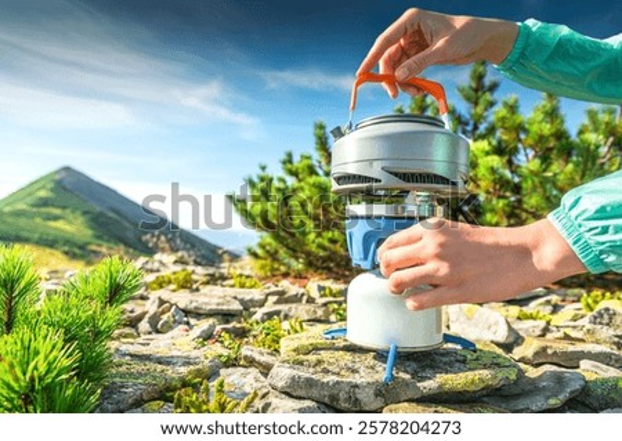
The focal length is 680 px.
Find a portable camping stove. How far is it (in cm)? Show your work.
Pixel: (391, 203)
Edges: (386, 380), (411, 79)
Size in pixels = sqrt((411 - 386)^2 + (380 - 79)^2) = 302 px
True size ≈ 34.0 cm
Depth = focal length * true size / size in pixels = 680 * 34.0 / 302 = 76.6 cm
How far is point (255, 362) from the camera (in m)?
0.915
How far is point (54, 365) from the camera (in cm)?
61.6
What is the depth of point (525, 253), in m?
0.526
